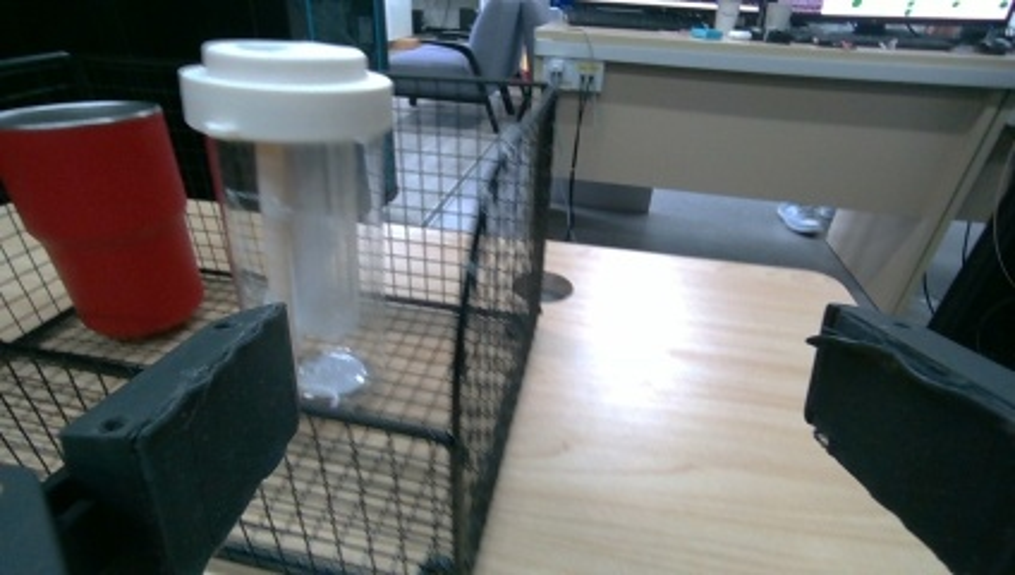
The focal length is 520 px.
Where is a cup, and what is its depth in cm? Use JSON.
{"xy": [113, 216], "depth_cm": 28.7}
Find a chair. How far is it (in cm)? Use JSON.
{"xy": [479, 46], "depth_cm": 322.1}
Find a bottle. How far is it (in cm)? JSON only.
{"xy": [298, 226], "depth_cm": 21.8}
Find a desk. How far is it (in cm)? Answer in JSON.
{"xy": [767, 118], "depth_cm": 141.9}
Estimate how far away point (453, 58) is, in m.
3.141
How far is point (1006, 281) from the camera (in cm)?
107.9
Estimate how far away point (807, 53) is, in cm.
131.3
